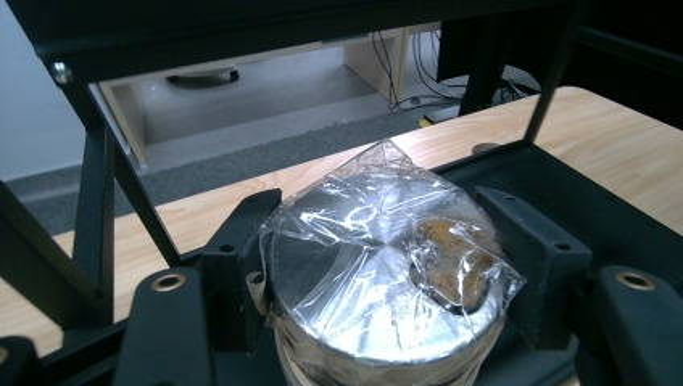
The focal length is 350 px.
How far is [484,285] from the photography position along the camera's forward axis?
0.07m

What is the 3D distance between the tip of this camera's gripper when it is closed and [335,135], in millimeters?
1547

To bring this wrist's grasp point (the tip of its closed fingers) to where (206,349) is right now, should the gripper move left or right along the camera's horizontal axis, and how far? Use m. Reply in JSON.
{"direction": "left", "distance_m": 0.030}

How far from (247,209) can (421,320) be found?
0.05 meters

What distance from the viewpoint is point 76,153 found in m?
1.32

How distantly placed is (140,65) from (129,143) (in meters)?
1.50

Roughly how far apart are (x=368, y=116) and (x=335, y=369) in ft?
5.75

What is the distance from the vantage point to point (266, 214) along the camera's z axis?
3.60 inches

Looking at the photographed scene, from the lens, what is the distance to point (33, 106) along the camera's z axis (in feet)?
3.77

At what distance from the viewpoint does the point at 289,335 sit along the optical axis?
76mm

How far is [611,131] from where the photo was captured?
430 millimetres

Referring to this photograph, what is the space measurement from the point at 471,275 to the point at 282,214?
0.05 meters

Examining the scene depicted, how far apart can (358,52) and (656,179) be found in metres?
1.85

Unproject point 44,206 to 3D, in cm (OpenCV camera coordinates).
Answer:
(-109.0, 4.7, 127.3)

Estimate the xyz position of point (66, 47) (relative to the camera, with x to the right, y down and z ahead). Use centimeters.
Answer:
(-10.5, -5.6, 13.3)

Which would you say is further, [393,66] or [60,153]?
[393,66]

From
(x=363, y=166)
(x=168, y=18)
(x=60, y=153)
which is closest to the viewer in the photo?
(x=363, y=166)

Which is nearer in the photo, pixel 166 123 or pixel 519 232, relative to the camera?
pixel 519 232

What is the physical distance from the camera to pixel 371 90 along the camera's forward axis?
197.7 cm

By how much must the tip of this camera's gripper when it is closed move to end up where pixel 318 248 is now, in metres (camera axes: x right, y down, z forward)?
(-0.015, 0.005, -0.031)

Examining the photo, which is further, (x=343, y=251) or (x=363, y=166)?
(x=363, y=166)

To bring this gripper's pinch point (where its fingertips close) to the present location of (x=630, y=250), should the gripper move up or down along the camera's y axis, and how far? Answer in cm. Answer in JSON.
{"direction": "down", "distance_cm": 3.8}

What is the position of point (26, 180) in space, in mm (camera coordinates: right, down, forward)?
(-1156, -48, 1275)

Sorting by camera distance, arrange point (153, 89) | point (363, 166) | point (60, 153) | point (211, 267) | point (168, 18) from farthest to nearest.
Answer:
point (153, 89), point (60, 153), point (168, 18), point (363, 166), point (211, 267)

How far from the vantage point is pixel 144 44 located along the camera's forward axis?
143mm

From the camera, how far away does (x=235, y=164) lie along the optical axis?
1475 mm

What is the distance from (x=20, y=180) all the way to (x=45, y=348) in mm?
1418
